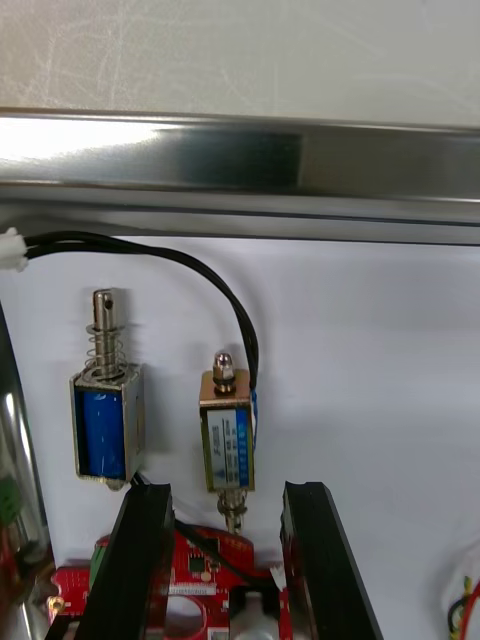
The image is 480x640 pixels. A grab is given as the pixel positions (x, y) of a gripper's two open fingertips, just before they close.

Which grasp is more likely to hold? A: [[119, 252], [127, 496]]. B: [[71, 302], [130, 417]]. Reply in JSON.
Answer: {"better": "A", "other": "too_narrow"}

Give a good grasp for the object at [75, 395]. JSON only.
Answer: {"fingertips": [[50, 402], [173, 391]]}

